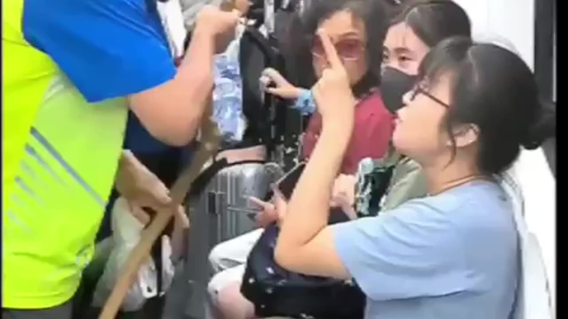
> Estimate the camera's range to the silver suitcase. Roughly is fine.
14 ft.
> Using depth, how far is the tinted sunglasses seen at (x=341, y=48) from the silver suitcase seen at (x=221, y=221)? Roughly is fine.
2 ft.
